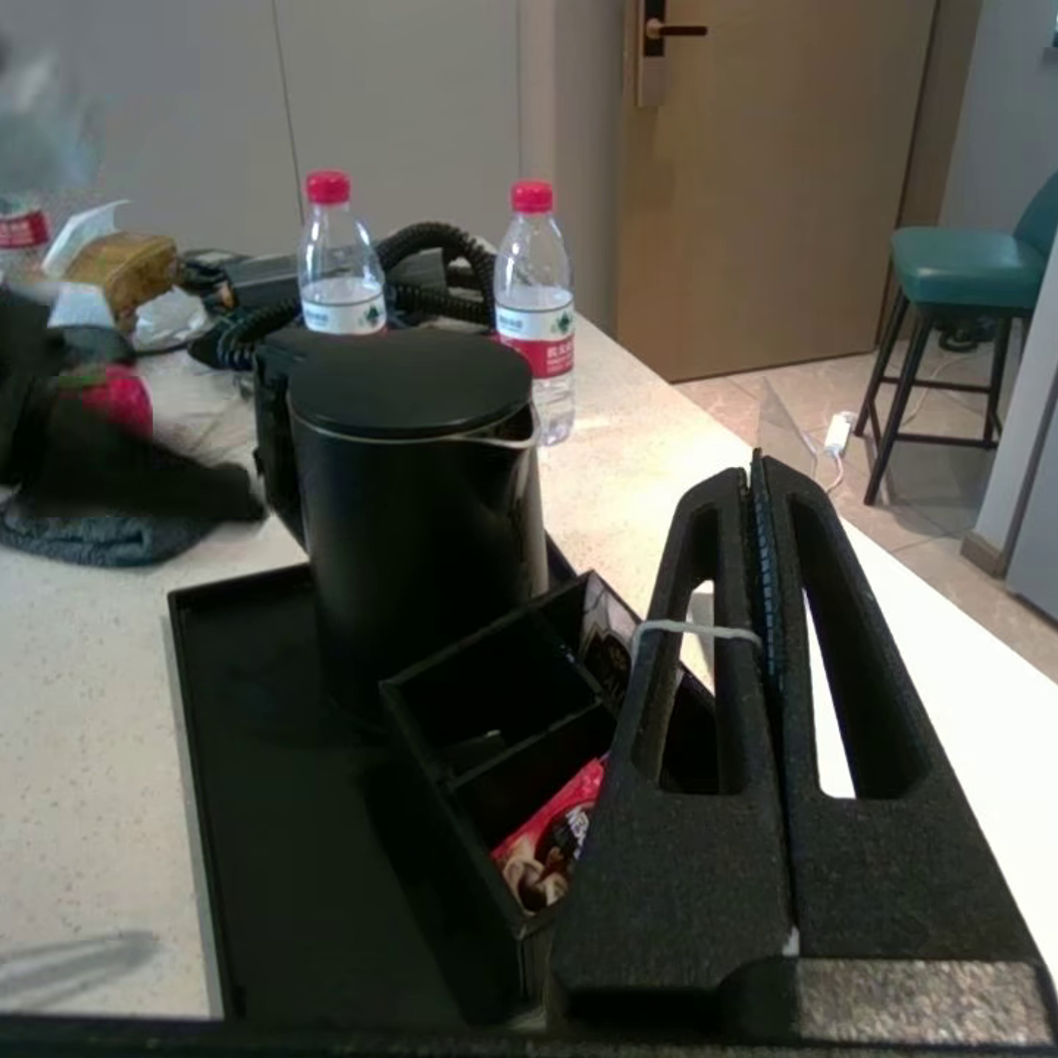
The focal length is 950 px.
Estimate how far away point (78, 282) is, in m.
0.911
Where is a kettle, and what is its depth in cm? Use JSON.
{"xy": [398, 428], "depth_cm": 42.2}
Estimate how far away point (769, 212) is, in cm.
279.6
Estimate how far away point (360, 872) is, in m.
0.437
